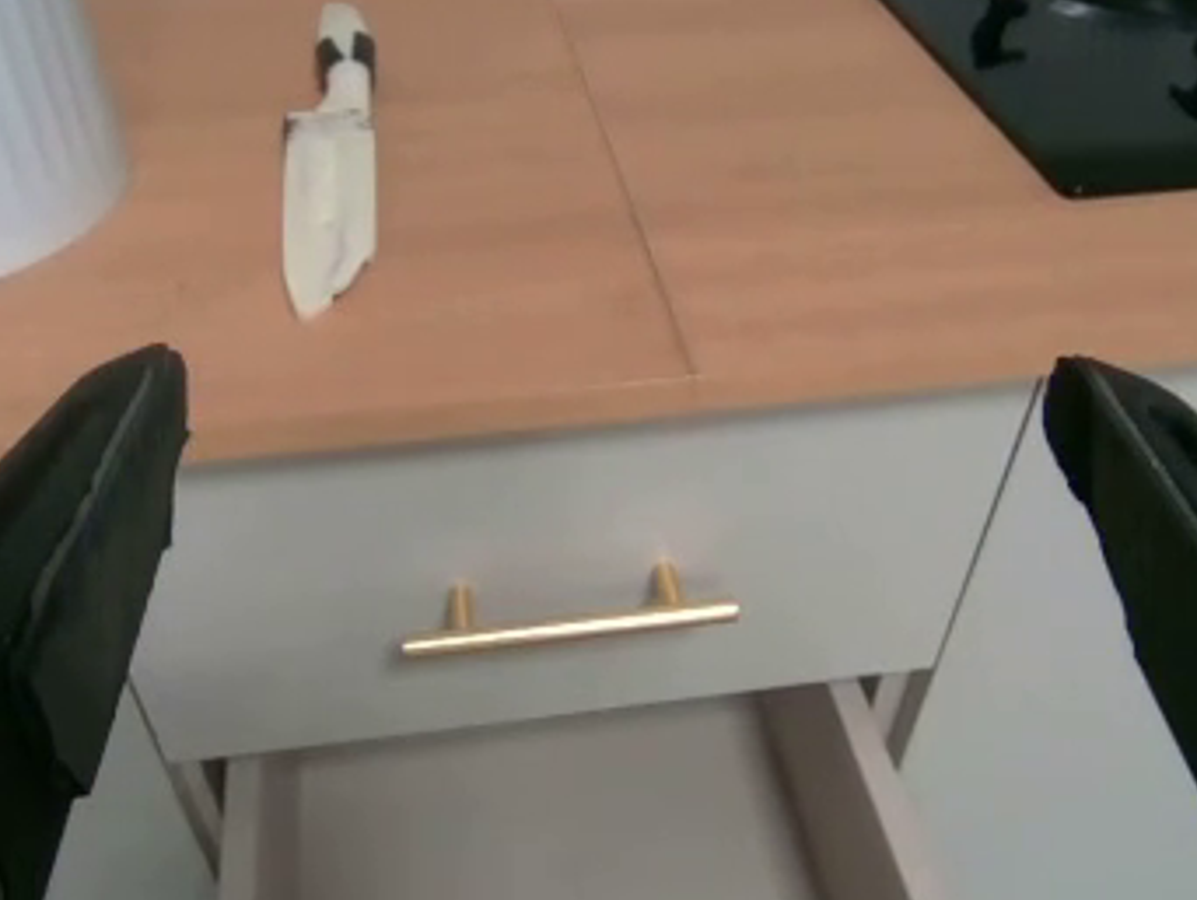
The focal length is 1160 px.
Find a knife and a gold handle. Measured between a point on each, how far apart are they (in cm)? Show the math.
Knife: at (330, 180), depth ~ 43.3 cm
Gold handle: at (565, 621), depth ~ 43.0 cm
Difference across the image ~ 18.6 cm
Depth difference = 43.3 - 43.0 = 0.3 cm
Distance = sqrt(difference across the image**2 + depth difference**2) = sqrt(18.6**2 + 0.3**2) = 18.6 cm
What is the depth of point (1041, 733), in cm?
55.4
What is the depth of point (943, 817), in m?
0.601
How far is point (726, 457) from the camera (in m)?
0.396
